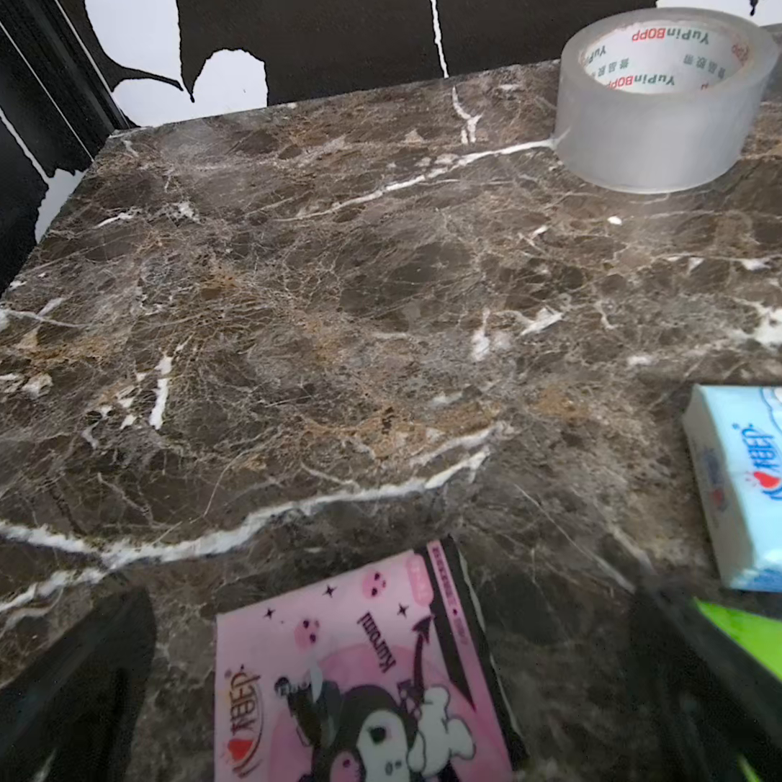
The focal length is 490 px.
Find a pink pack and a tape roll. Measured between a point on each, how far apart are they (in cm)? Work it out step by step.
Pink pack: pixel (358, 684), depth: about 11.9 cm
Tape roll: pixel (664, 72), depth: about 28.5 cm
Gap across the image: about 28.1 cm
Depth gap = 28.5 - 11.9 = 16.6 cm
Straight-line distance = sqrt(gap across the image^2 + depth gap^2) = sqrt(28.1^2 + 16.6^2) = 32.6 cm
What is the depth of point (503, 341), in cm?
21.0
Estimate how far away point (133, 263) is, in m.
0.288
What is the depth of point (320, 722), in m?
0.115
